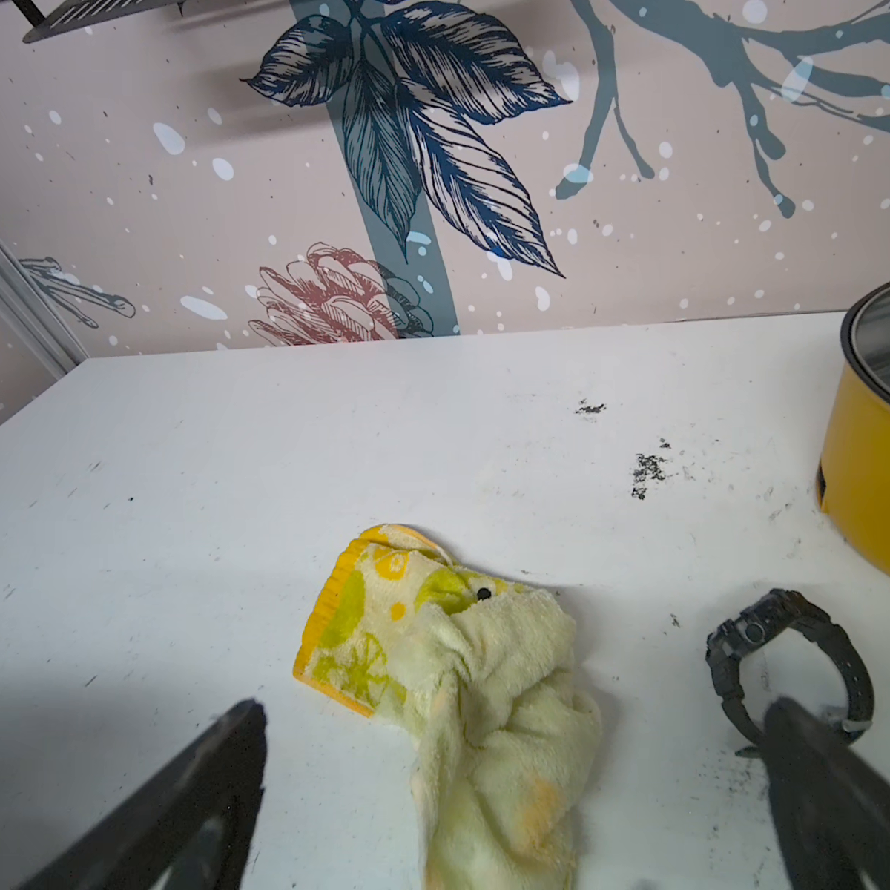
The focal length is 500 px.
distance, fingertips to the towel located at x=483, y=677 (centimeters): 17.6
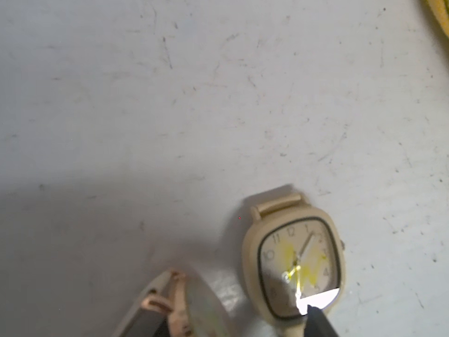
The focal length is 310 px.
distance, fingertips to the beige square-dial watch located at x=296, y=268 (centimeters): 2.2
